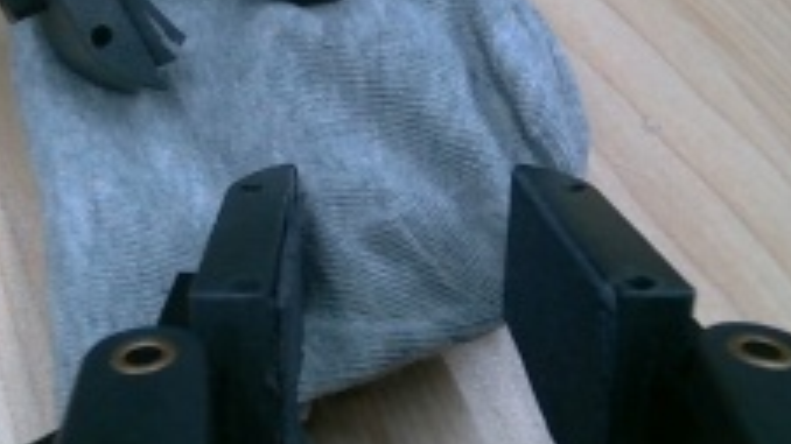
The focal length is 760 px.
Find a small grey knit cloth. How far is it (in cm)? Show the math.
Location: (397, 89)
Edges: (44, 204), (586, 140)
Span in pixels = √((586 − 44)² + (204 − 140)²) = 546 px
Real span ≈ 7.8 cm
Distance = focal length × real span / span in pixels = 760 × 7.8 / 546 = 10.9 cm
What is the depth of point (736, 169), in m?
0.149
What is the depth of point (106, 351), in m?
0.066
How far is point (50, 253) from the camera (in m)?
0.099
